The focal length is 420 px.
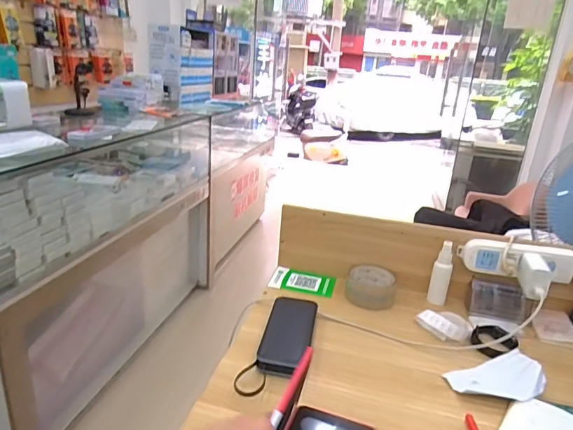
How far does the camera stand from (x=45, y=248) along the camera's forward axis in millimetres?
1058

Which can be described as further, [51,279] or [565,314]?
[51,279]

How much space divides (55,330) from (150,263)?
0.595 metres

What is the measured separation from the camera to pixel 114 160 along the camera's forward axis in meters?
1.934

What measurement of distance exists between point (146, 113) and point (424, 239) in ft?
4.662

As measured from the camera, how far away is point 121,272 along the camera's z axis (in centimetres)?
146.4

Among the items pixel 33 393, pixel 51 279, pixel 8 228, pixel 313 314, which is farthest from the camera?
pixel 33 393

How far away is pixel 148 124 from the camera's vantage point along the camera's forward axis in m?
1.487

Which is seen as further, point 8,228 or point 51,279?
point 51,279

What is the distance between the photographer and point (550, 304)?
0.739 m

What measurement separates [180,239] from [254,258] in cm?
69.2

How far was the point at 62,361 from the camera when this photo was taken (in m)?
1.329

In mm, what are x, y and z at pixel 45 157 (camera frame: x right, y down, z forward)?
(-582, -140, 1025)

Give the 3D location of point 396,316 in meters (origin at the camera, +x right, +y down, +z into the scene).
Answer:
(0.188, 0.174, 0.727)

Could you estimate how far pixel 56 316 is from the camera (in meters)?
1.244

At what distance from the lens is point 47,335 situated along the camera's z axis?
4.040 feet

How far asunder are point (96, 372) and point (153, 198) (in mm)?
649

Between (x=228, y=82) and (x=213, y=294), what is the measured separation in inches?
50.72

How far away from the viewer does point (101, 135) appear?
1.261 meters

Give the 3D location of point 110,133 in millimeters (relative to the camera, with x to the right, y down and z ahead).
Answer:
(-553, -256, 1330)

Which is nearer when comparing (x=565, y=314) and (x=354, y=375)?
(x=354, y=375)

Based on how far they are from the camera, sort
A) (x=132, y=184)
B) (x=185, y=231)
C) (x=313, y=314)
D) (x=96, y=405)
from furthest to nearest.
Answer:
(x=185, y=231) → (x=132, y=184) → (x=96, y=405) → (x=313, y=314)

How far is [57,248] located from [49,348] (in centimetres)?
36.6
